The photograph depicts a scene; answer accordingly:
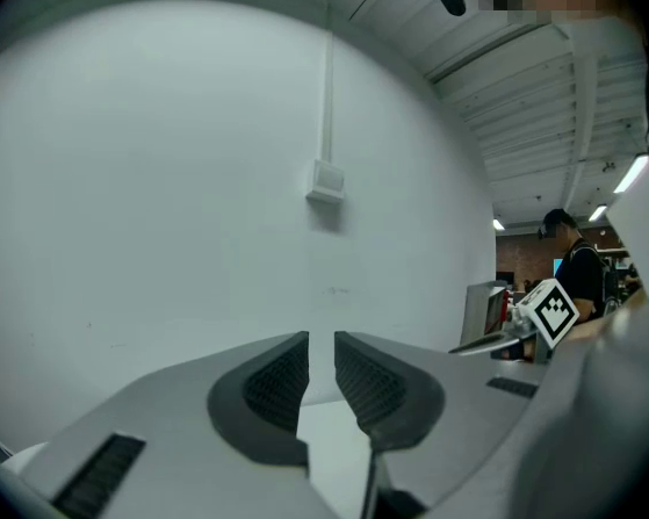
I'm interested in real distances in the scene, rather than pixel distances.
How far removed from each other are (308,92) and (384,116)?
1.093 feet

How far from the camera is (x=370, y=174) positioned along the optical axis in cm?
50.1

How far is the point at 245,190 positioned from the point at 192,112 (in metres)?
0.240

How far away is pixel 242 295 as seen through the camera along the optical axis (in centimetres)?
33.5

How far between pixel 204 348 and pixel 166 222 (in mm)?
264

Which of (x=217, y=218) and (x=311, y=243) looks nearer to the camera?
(x=217, y=218)

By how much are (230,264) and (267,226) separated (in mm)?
109

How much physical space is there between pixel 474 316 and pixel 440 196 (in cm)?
75.7

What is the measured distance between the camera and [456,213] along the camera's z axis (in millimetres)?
830

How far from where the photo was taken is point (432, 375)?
2.13 inches

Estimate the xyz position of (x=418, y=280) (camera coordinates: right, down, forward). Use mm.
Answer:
(357, 82, 626)

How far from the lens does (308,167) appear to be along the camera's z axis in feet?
1.309

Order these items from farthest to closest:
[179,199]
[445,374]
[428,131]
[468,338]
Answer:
[468,338] → [428,131] → [179,199] → [445,374]

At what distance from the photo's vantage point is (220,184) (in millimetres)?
305

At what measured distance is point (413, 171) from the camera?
24.51 inches

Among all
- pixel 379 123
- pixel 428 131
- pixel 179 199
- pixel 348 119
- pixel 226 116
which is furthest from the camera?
pixel 428 131

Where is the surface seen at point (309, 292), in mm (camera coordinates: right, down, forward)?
(-35, 77, 408)

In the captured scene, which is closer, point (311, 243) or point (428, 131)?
point (311, 243)

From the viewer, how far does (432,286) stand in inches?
26.87

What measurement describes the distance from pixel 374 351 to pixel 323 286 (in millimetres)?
341

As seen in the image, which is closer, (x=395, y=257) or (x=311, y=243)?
(x=311, y=243)

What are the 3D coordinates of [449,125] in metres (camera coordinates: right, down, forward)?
(0.926, -0.949, 0.919)

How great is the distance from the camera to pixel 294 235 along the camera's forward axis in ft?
1.272
